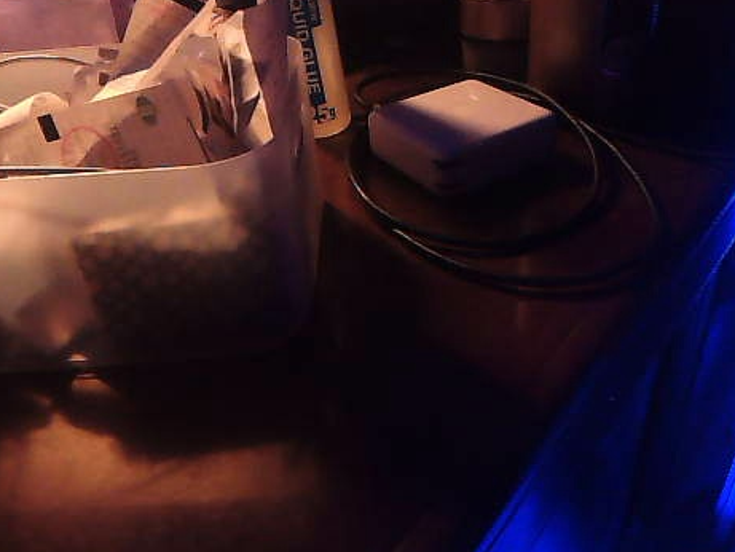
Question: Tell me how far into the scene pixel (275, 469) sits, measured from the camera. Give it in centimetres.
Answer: Approximately 24.4 centimetres.

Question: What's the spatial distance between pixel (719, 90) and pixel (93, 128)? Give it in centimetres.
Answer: Close to 39.5 centimetres.

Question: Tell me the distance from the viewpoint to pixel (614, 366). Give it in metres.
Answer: Around 0.289 metres.

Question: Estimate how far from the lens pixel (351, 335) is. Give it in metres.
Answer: It's roughly 0.301 metres from the lens.

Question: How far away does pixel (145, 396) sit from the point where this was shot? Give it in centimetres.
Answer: About 28.0 centimetres from the camera.

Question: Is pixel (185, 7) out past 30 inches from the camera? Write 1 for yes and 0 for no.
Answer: 0

